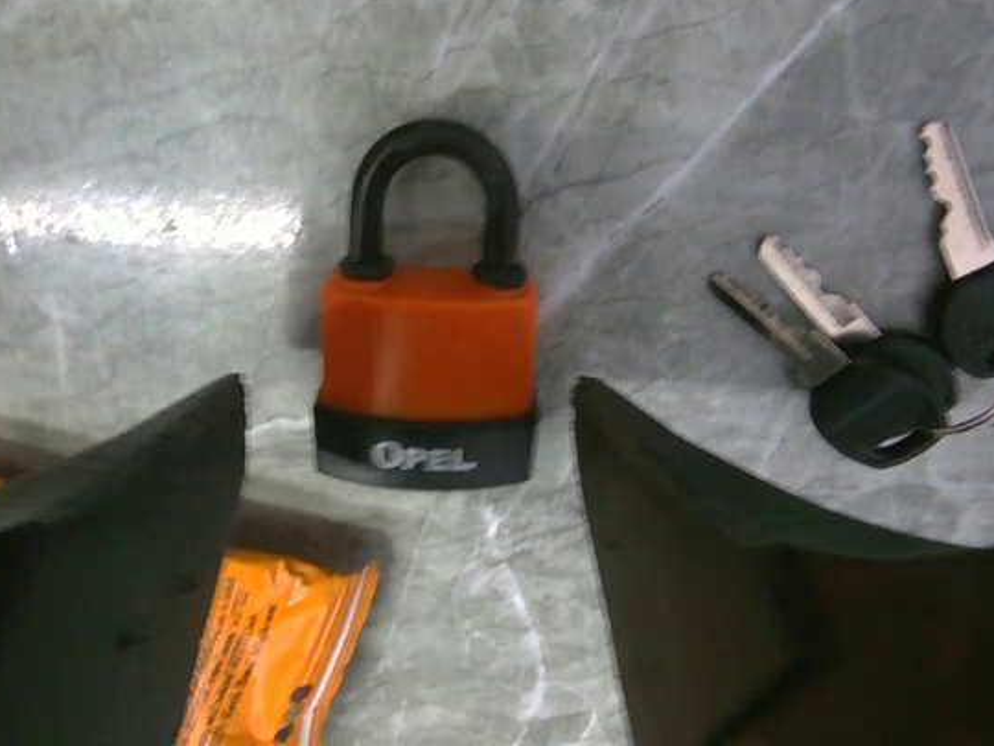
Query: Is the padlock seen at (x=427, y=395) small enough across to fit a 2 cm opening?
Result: No
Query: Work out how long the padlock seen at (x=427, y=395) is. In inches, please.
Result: 2.8
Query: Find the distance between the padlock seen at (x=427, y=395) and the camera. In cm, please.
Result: 14.0
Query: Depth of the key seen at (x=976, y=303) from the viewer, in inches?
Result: 5.4
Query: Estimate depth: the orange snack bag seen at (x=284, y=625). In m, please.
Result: 0.178
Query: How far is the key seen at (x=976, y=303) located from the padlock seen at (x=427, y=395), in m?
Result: 0.107
